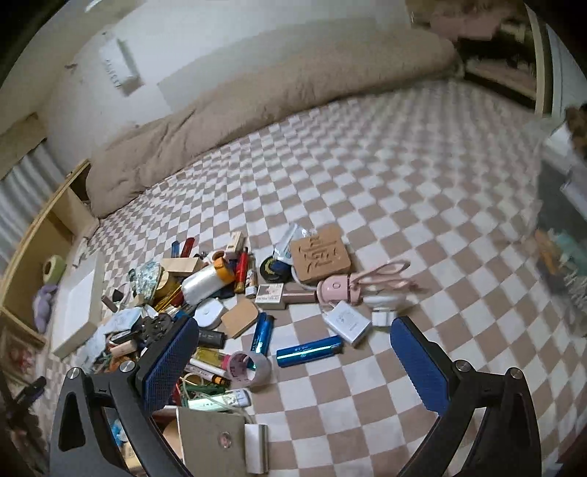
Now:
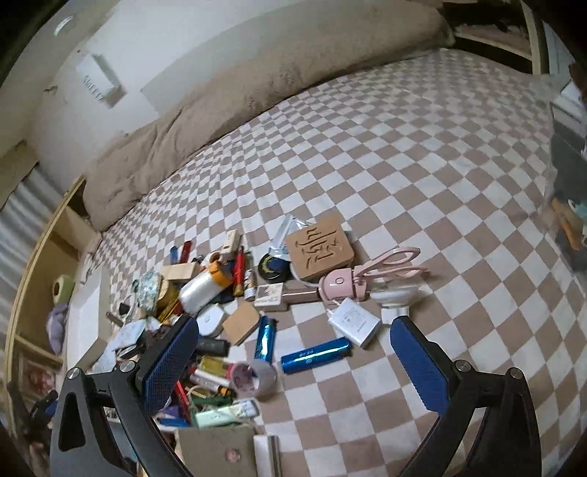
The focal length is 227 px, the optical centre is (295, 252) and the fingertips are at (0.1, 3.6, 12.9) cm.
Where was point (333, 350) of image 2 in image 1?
[327, 347]
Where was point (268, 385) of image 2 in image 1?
[263, 377]
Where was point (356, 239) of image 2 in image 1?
[353, 251]
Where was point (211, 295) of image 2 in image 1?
[213, 289]
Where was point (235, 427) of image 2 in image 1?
[227, 415]
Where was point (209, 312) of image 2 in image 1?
[209, 305]
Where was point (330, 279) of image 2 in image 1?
[327, 283]
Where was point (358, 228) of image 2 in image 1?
[355, 241]
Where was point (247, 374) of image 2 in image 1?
[242, 365]
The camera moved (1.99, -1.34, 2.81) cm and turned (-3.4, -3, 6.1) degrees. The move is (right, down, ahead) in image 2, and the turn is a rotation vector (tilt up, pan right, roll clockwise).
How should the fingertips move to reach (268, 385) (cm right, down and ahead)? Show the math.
Match in image 1: (263, 377)
Lens distortion: too large to triangulate
Estimated depth ≈ 22.5 cm
Right of the camera ≈ -3.1 cm
Down from the camera ≈ 15.1 cm
From the fingertips = (right, down, depth) − fingertips = (-3.1, 15.1, 22.5) − (0.1, 3.6, 12.9) = (-3.2, 11.5, 9.6) cm
Between the fingers? no
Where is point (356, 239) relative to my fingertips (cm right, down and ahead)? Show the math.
Match in image 1: (353, 251)
Lens distortion: small
Without the rotation = (353, 251) rotated by (3.4, 3, -6.1) degrees = (365, 231)
Disparity in x = 365 − 356 = 9 px, too small to triangulate
Estimated depth ≈ 29.7 cm
Right of the camera ≈ 8.2 cm
Down from the camera ≈ -1.7 cm
From the fingertips = (right, down, depth) − fingertips = (8.2, -1.7, 29.7) − (0.1, 3.6, 12.9) = (8.1, -5.3, 16.8) cm
Between the fingers? no
